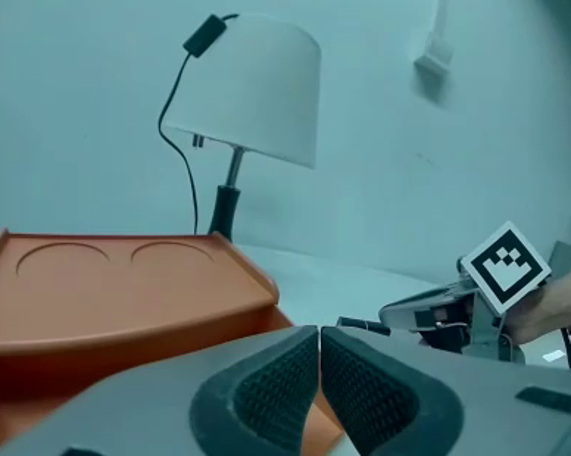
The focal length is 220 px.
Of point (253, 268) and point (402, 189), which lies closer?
point (253, 268)

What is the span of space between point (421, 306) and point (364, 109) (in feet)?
1.429

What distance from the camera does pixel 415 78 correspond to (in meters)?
0.427

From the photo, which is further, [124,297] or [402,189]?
[402,189]

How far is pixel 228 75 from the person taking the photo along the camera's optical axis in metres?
0.213

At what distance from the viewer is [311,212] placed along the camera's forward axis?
1.661ft

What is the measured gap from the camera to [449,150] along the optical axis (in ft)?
1.567

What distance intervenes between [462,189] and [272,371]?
2.248 feet

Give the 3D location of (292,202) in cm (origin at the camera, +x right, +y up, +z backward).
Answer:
(1.4, 5.8, -49.8)

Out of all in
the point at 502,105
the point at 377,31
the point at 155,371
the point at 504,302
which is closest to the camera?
the point at 155,371

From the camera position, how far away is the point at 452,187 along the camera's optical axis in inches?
19.90

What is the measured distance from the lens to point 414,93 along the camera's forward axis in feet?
1.435

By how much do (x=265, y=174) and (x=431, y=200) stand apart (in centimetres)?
43.7

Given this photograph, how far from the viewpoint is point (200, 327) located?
0.160 meters

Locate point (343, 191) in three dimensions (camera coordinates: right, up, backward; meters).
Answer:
(0.134, 0.084, -0.497)

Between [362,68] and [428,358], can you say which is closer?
[428,358]

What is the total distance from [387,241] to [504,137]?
530mm

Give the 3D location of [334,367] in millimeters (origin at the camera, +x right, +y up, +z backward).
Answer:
(22, -66, -94)

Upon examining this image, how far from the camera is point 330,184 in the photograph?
1.613 ft

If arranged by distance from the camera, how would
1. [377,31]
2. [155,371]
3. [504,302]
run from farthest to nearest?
1. [377,31]
2. [504,302]
3. [155,371]

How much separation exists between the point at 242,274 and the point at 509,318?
0.903 ft

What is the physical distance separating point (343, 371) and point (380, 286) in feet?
1.348

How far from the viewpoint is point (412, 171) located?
49.0 centimetres
